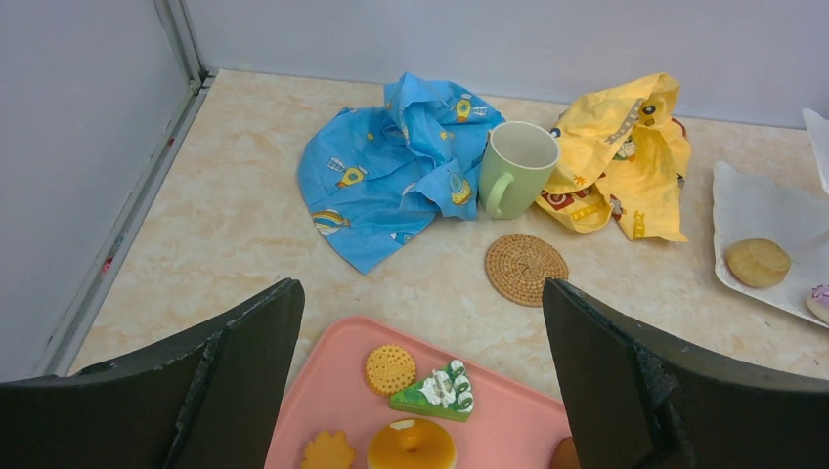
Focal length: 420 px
Operator: In this shot, which object is closer to the gripper's fingertips, the green cake slice at column 439, row 396 or the blue cloth at column 389, row 165?
Robot: The green cake slice
Operator: compared to the orange donut at column 413, row 445, is the blue cloth at column 389, row 165 farther from or closer to the camera?
Robot: Farther
Operator: If the orange donut at column 413, row 445 is your reference, is the blue cloth at column 389, row 165 up or down in this image?
Robot: Up
